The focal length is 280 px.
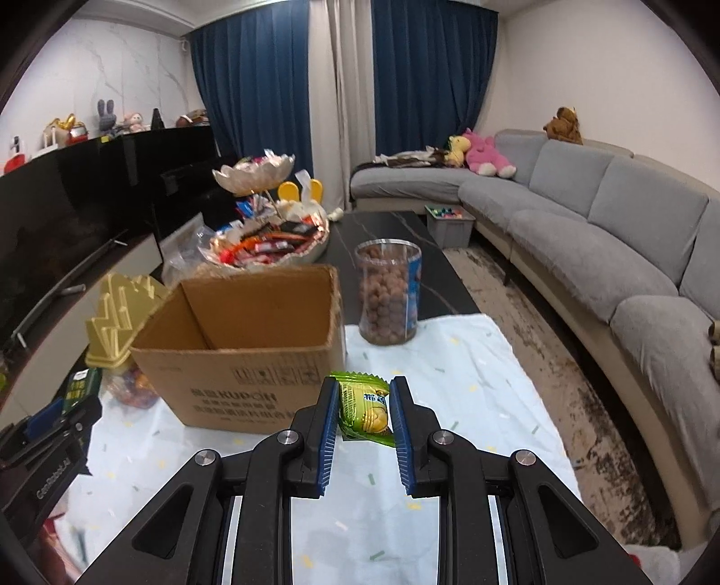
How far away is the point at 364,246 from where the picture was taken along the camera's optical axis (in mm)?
422

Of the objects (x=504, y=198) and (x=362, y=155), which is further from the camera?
(x=362, y=155)

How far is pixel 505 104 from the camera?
1.95m

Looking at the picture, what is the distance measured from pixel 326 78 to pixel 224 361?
8.515 feet

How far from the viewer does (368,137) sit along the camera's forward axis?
2215mm

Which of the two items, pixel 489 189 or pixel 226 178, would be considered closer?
pixel 226 178

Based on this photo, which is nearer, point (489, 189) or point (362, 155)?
point (489, 189)

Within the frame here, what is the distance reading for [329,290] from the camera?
350 mm

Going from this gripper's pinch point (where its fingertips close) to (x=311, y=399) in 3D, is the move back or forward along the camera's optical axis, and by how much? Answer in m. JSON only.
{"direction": "forward", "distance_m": 0.126}

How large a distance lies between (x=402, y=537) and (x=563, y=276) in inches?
35.93

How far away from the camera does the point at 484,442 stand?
0.28m

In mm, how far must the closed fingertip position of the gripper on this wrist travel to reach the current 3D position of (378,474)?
196

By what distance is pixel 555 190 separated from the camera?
1350mm

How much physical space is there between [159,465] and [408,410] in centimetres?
36.9

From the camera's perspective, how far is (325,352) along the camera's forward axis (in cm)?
21.9

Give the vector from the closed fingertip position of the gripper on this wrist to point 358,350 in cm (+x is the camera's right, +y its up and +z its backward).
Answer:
(-0.9, -2.6, -29.5)

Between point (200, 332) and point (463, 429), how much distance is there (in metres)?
0.40

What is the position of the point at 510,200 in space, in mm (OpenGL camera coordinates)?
(737, 551, -1188)

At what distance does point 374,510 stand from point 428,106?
2.80 m

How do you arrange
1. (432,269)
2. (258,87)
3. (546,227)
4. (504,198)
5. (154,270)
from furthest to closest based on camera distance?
1. (258,87)
2. (154,270)
3. (504,198)
4. (546,227)
5. (432,269)

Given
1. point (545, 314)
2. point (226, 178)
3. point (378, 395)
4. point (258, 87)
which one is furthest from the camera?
point (258, 87)

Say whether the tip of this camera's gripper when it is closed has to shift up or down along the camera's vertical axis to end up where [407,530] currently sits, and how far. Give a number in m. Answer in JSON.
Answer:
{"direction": "down", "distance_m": 0.180}

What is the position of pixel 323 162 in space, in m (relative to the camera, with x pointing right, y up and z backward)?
(-0.362, 1.316, -2.219)

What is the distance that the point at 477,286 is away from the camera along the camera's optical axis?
130.3 centimetres

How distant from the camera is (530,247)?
957 mm

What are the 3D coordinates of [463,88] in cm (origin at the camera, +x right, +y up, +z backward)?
(92.6, 207.1, -185.7)

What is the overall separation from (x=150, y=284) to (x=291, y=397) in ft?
1.14
